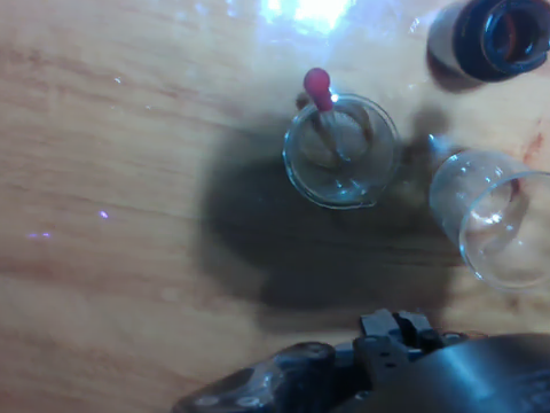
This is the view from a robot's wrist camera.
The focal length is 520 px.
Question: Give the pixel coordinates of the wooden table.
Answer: [65, 230]

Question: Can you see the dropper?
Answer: Yep.

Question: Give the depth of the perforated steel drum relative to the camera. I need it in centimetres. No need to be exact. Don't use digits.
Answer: Not in the image.

